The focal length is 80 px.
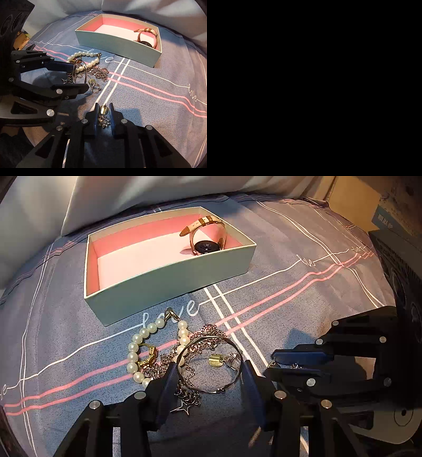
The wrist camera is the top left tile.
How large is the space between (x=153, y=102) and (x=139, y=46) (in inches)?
4.11

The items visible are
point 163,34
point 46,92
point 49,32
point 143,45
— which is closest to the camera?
point 46,92

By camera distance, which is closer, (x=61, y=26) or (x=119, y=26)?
(x=119, y=26)

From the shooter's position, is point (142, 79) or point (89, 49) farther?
point (89, 49)

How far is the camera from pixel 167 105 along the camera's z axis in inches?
4.30

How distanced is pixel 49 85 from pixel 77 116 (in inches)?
3.59

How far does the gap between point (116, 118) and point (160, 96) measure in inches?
3.85

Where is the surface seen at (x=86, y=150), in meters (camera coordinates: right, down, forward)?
(-0.025, 0.097, 0.091)

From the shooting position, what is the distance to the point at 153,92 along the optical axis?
0.129m

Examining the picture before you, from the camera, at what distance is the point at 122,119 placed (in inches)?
3.25

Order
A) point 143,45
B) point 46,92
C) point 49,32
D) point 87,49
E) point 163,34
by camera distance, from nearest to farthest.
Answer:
point 46,92 → point 143,45 → point 87,49 → point 163,34 → point 49,32

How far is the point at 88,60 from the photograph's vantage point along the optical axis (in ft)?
0.579

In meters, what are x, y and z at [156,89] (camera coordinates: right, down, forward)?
(0.098, 0.010, 0.131)

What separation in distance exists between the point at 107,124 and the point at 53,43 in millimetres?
318

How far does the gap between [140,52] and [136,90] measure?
75 millimetres

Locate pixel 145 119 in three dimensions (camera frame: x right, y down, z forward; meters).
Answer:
(0.066, 0.056, 0.107)

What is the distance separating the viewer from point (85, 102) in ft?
0.438

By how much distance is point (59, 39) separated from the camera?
0.247 metres

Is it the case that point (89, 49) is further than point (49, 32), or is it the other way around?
point (49, 32)

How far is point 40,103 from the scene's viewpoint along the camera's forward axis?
0.202 ft

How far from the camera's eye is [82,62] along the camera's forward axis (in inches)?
6.88

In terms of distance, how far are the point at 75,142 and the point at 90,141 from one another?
0.204 feet

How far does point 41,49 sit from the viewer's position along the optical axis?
240 millimetres
